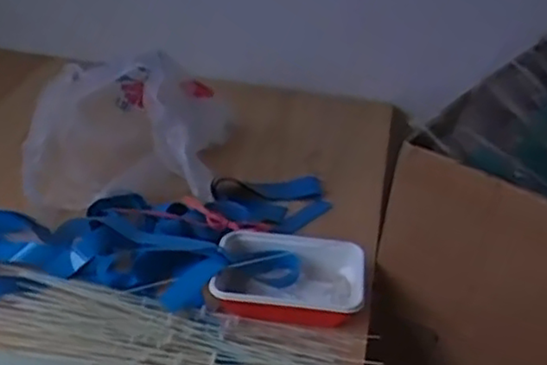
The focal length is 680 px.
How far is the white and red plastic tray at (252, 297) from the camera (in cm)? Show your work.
Opposite edges: (210, 280), (366, 296)
Actual size ≈ 18.1 cm
Apparent size = √((366 - 210)² + (296 - 280)²) = 157 px
Depth = focal length · actual size / apparent size = 680 · 18.1 / 157 = 78.4 cm
